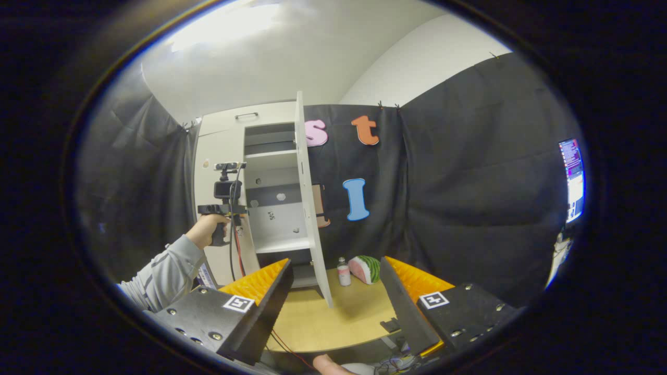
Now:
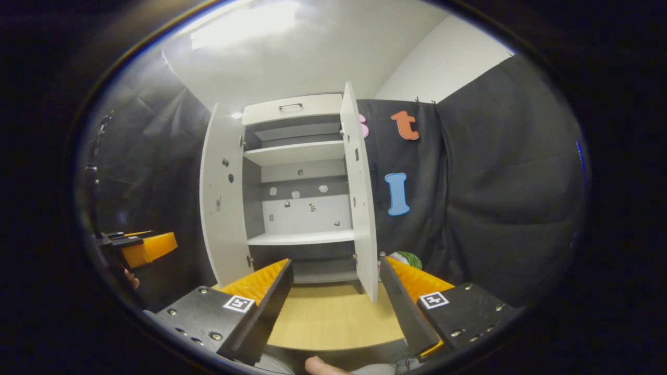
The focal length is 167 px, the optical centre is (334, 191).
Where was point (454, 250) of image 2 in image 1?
[418, 251]
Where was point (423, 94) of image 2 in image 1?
[387, 98]
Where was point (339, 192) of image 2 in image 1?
[296, 200]
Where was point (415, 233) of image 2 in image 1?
[376, 237]
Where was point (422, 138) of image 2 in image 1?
[382, 143]
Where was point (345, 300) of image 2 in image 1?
[309, 305]
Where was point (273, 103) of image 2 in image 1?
[230, 112]
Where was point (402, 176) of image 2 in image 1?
[361, 181]
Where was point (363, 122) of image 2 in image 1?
[323, 128]
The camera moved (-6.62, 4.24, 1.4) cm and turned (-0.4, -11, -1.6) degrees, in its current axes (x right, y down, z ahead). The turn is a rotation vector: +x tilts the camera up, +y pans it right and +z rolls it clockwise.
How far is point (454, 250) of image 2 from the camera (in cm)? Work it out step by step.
In image 1: (418, 251)
Lens distortion: too large to triangulate
Estimated depth ≈ 95.9 cm
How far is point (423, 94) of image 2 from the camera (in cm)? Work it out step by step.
In image 1: (387, 98)
Lens distortion: too large to triangulate
Estimated depth ≈ 127.0 cm
